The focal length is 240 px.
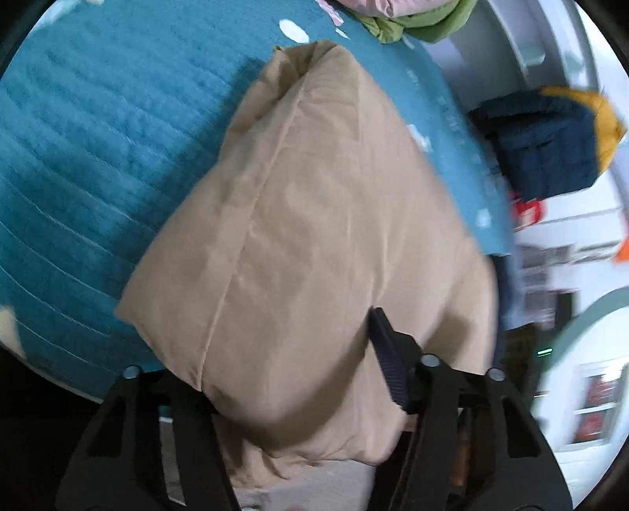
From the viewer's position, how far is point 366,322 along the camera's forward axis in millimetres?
111

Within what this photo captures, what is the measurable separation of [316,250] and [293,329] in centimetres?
3.2

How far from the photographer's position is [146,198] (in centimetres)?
9.9

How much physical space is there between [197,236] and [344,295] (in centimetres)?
6.4

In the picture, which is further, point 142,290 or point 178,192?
point 178,192

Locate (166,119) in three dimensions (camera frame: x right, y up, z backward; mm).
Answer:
(-88, 79, -106)

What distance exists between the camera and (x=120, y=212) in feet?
0.29

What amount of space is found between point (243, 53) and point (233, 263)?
0.615 feet

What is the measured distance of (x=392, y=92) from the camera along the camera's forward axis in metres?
0.32

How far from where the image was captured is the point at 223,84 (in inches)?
5.16

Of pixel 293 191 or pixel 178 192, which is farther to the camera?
pixel 178 192

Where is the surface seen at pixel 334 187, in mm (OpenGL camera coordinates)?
(8, 29, -104)

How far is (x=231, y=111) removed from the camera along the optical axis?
135mm

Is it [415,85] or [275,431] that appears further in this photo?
[415,85]

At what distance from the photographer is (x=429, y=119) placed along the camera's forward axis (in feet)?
1.38

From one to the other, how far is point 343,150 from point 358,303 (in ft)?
0.24

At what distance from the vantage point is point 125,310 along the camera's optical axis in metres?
0.07
